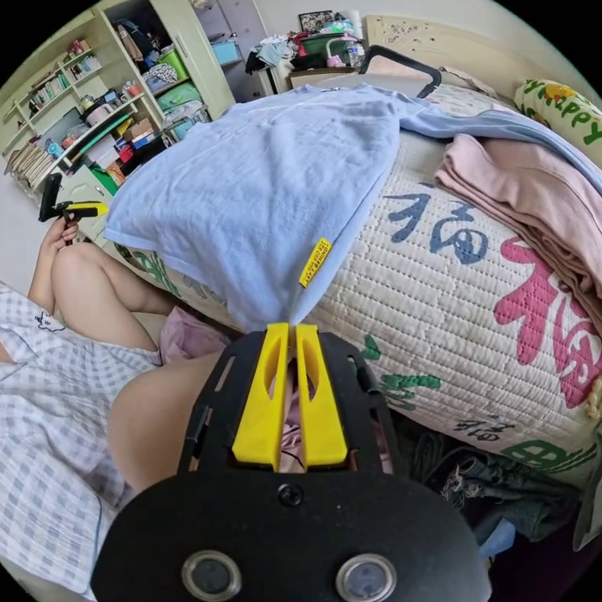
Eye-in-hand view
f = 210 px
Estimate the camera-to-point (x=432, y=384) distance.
159 millimetres.
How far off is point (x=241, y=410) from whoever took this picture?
66 millimetres.
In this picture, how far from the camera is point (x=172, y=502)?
32 millimetres.
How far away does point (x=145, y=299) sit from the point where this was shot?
520 millimetres.
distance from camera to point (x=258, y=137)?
288 millimetres.
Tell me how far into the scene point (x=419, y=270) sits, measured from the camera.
157 millimetres.
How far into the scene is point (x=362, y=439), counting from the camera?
57 millimetres.
